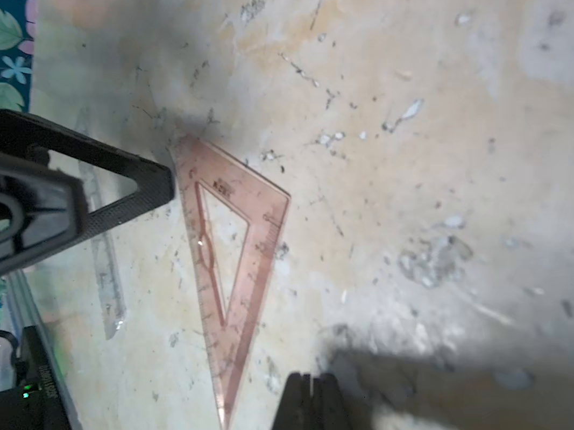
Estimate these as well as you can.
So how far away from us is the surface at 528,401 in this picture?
65 millimetres.
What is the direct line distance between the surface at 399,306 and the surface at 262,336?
53 millimetres.
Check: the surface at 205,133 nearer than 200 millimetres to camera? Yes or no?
Yes.
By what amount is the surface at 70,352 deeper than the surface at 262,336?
174 millimetres.
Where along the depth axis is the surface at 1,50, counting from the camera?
492 millimetres.
